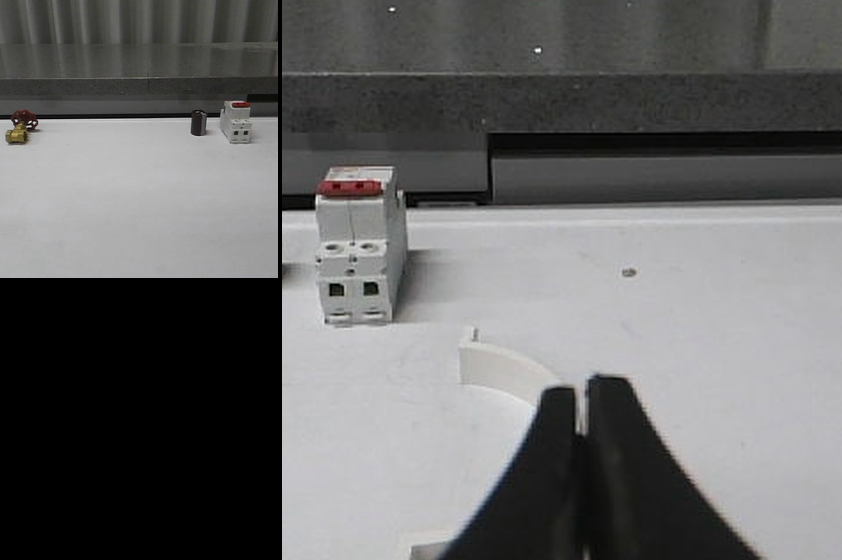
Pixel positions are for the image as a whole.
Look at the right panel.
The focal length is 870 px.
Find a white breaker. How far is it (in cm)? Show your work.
Pixel: (357, 252)
Opposite edges: (360, 167), (360, 323)
Apparent span = 323 - 167 = 156 px
Real span: about 8.1 cm
Distance = focal length * real span / apparent span = 870 * 8.1 / 156 = 45.2 cm
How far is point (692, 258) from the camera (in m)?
0.52
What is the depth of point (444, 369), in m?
0.42
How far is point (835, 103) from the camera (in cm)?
53.9
